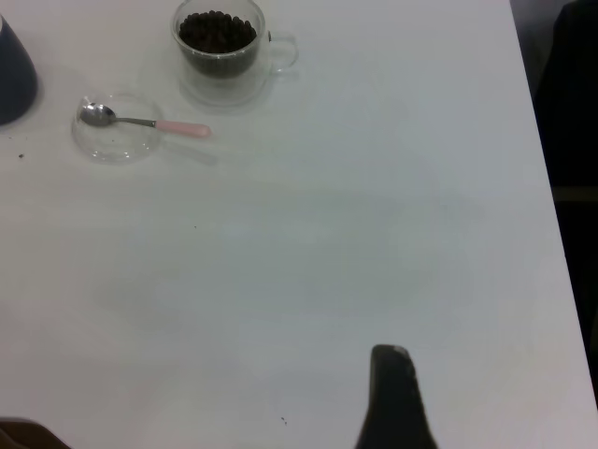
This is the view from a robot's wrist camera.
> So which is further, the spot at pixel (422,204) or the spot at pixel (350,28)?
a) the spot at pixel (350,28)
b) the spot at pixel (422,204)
a) the spot at pixel (350,28)
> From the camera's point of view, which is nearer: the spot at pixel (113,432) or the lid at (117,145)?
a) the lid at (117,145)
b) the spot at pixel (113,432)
b) the spot at pixel (113,432)
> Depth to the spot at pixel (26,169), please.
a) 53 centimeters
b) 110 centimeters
a) 53 centimeters
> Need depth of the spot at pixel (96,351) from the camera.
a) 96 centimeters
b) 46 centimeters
b) 46 centimeters
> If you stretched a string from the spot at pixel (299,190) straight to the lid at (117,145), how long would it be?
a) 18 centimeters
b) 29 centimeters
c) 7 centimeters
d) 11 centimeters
a) 18 centimeters
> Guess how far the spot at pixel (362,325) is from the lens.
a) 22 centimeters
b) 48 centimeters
b) 48 centimeters
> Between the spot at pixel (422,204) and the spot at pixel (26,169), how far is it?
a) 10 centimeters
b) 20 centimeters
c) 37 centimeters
c) 37 centimeters
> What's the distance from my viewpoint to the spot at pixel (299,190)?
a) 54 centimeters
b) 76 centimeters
a) 54 centimeters
